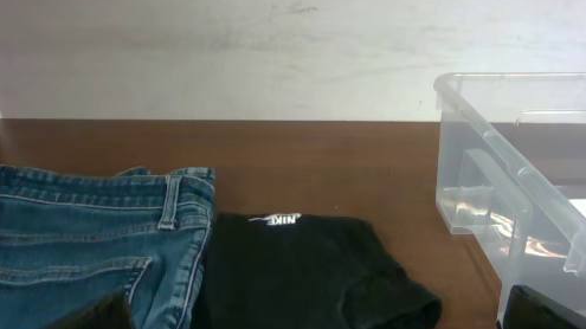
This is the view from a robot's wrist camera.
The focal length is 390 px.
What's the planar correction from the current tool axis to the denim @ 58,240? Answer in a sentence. Shift 0.217 m to the left and 0.117 m down.
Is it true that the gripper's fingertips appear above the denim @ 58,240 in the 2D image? No.
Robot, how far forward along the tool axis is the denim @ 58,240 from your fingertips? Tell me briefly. The denim @ 58,240: 0.185 m.
